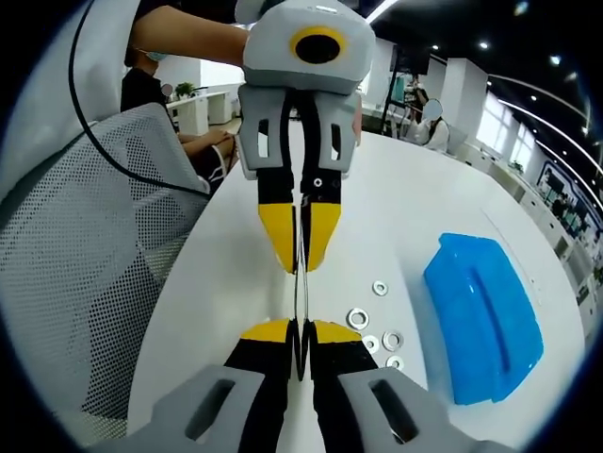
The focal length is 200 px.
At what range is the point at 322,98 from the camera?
11.3 cm

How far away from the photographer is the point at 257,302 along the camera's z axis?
15.0 cm

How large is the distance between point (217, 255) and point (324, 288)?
10.6cm

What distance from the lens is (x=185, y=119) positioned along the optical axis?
2491 mm

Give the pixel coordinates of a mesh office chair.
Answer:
[80, 236]

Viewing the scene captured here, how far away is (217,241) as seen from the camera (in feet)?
0.633

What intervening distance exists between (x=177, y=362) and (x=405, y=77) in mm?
2130

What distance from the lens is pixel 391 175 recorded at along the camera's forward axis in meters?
0.373

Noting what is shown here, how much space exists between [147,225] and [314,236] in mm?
190

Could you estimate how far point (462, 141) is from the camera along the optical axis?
156.5 centimetres

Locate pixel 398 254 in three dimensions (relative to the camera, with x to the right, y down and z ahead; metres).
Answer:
(0.107, 0.026, 0.207)

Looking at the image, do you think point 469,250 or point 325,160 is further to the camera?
point 469,250

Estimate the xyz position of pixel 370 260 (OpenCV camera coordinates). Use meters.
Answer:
(0.069, 0.030, 0.197)

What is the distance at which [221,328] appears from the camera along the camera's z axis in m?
0.128

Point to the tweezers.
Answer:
(300, 294)

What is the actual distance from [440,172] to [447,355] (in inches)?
20.79

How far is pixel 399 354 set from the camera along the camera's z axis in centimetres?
12.3

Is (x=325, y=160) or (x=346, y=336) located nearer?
(x=346, y=336)

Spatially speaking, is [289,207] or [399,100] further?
[399,100]
